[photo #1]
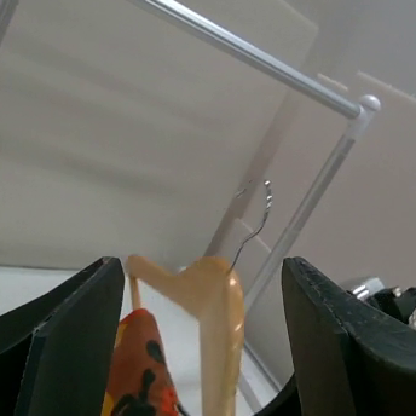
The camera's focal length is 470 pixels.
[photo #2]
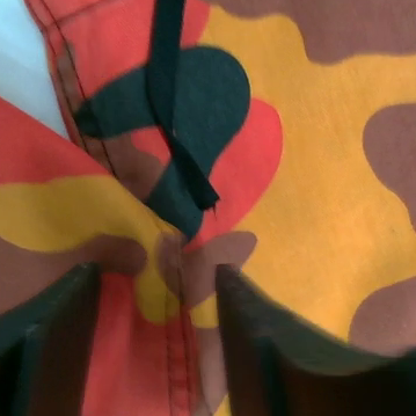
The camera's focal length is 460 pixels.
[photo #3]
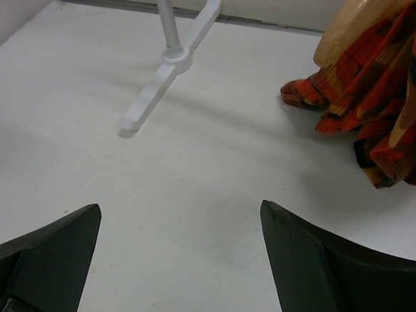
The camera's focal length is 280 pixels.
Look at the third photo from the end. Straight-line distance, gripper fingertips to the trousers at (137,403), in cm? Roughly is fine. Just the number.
24

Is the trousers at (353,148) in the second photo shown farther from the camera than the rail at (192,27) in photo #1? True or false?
false

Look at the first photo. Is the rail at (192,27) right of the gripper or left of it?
left

